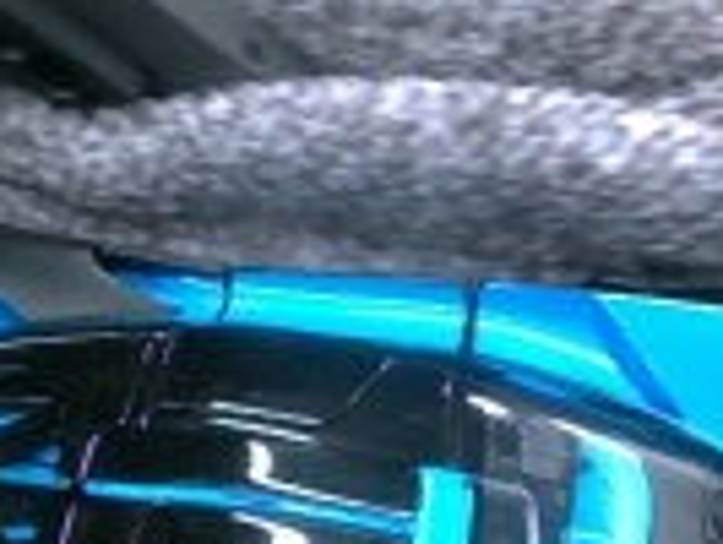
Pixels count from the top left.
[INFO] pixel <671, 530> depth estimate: 0.098 metres
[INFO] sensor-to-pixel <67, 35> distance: 0.117 metres
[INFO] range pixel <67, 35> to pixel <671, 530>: 0.073 metres
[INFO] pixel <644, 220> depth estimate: 0.111 metres
